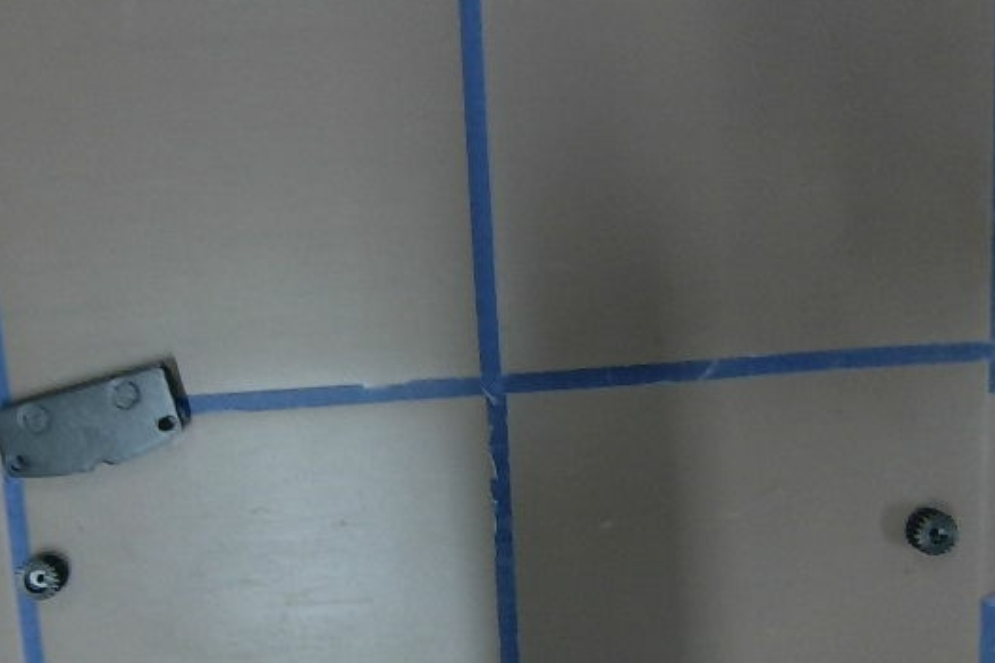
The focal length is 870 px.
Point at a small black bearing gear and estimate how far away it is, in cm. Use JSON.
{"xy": [929, 527], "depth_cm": 38.0}
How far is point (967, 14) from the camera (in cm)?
35.5
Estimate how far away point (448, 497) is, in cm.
38.4
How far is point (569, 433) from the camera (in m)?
0.38
